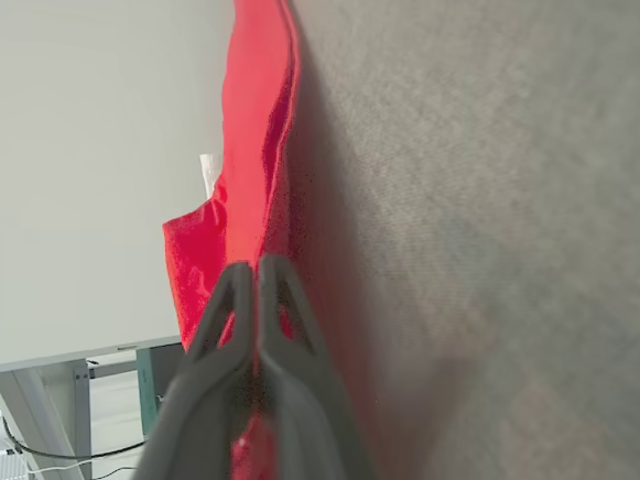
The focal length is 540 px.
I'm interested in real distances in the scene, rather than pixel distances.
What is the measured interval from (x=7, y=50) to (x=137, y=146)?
0.666 feet

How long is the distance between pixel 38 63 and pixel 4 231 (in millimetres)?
277

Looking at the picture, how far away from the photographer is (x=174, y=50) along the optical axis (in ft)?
2.15

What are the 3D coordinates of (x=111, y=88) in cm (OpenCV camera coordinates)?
(-26.6, -19.3, 66.0)

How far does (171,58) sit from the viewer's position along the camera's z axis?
662mm

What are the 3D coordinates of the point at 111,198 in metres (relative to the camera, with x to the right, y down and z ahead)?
(-0.311, -0.061, 0.775)

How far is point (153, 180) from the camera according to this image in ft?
2.56

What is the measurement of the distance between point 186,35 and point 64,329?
0.58 m

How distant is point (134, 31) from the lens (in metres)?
0.62

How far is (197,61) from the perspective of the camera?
675 mm

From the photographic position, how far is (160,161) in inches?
29.86

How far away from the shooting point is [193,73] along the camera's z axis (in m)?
0.69

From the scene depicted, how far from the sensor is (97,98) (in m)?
0.66

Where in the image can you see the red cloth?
(258, 84)
